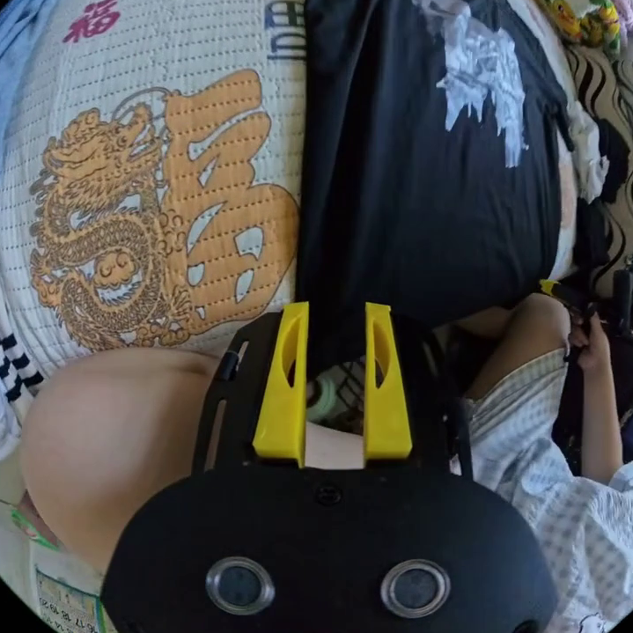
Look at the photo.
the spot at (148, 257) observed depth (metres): 0.141
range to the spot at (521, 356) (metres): 0.387
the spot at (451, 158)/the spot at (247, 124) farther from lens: spot at (451, 158)
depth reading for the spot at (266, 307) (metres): 0.190
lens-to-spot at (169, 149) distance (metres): 0.121
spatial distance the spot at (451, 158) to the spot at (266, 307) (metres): 0.231
